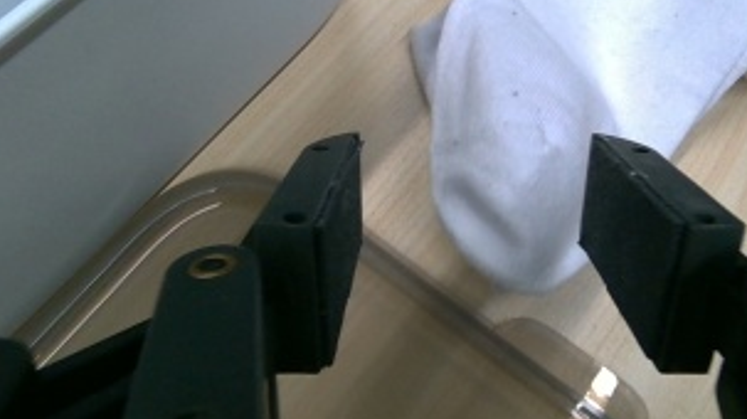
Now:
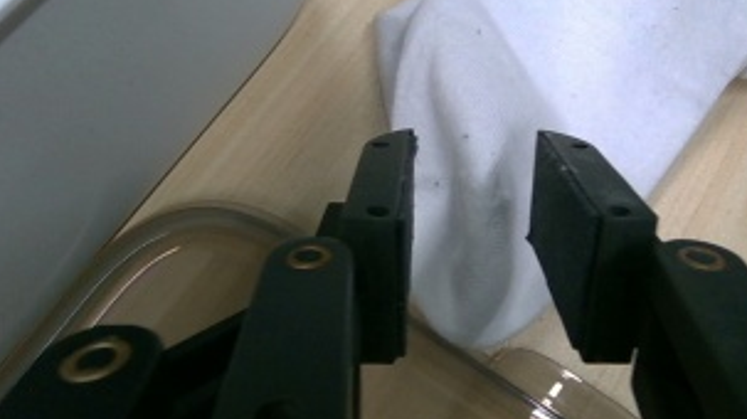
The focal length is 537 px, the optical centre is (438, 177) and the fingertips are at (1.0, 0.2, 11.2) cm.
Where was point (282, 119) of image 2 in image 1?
[314, 102]
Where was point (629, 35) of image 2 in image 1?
[634, 38]
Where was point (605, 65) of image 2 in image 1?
[613, 63]
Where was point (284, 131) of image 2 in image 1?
[315, 112]
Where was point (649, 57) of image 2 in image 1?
[652, 57]
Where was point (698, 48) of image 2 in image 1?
[696, 47]
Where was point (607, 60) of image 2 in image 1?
[615, 59]
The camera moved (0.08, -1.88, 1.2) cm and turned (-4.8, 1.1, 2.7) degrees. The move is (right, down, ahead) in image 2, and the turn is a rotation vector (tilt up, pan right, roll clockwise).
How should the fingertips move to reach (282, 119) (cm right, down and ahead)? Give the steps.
Same point in image 1: (314, 102)
Lens distortion: small
Corrected for the turn = (314, 102) rotated by (4.8, -1.1, -2.7) degrees = (297, 61)
Parallax in y = 61 - 119 = -58 px
Pixels from centre = 61 - 177 = -116 px
Depth = (focal length * move down - pixels from centre * move ahead) / parallax = (537 * (-1.88) - (-116) * 1.2) / (-58) = (-1009.56 - (-139.2)) / (-58) = -870.36 / (-58) = 15.0 cm
Right of the camera = (x - centre x) * depth / focal length = (282 - 438) * 15.0 / 537 = -4.4 cm
Down from the camera = (y - centre y) * depth / focal length = (119 - 177) * 15.0 / 537 = -1.6 cm
Offset = (right, down, depth) - fingertips = (-4.4, -1.6, 15.0) - (1.0, 0.2, 11.2) = (-5.4, -1.8, 3.8) cm
Between the fingers? no
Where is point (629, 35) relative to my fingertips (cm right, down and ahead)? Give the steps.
Same point in image 1: (634, 38)
Lens distortion: small
Corrected for the turn = (634, 38) rotated by (4.8, -1.1, -2.7) degrees = (619, -19)
Parallax in y = -19 - 35 = -54 px
Pixels from centre = -19 - 177 = -196 px
Depth = (focal length * move down - pixels from centre * move ahead) / parallax = (537 * (-1.88) - (-196) * 1.2) / (-54) = (-1009.56 - (-235.2)) / (-54) = -774.36 / (-54) = 14.3 cm
Right of the camera = (x - centre x) * depth / focal length = (629 - 438) * 14.3 / 537 = 5.1 cm
Down from the camera = (y - centre y) * depth / focal length = (35 - 177) * 14.3 / 537 = -3.8 cm
Offset = (right, down, depth) - fingertips = (5.1, -3.8, 14.3) - (1.0, 0.2, 11.2) = (4.1, -4.0, 3.1) cm
Between the fingers? no
